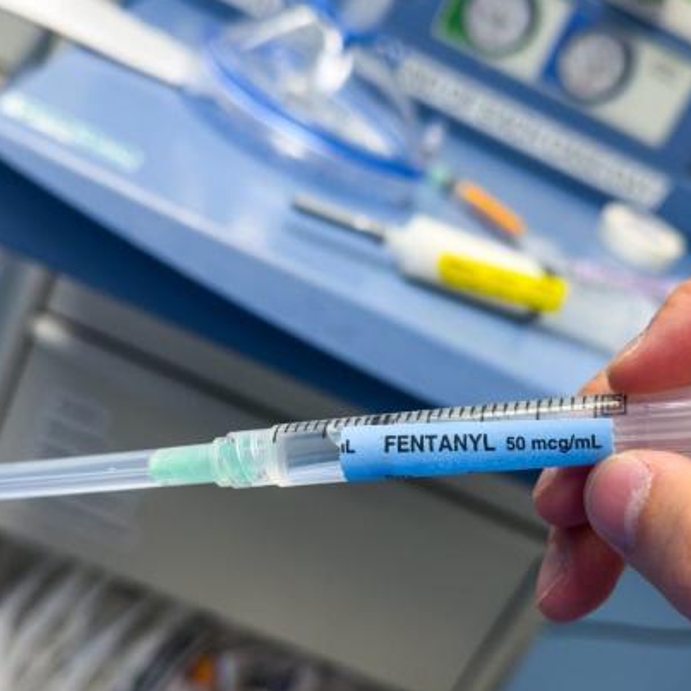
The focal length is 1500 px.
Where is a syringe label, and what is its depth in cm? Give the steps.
Position in the image: (470, 446)
Edges: (343, 456), (611, 439)
Span in pixels = sqrt((611 - 343)**2 + (456 - 439)**2) = 269 px
Physical span ~ 4.3 cm
Depth = focal length * physical span / span in pixels = 1500 * 4.3 / 269 = 24.0 cm
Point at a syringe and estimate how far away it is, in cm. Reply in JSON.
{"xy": [472, 439], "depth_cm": 24.1}
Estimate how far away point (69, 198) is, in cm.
30.1
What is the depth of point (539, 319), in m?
0.35
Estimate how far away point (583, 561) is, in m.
0.29
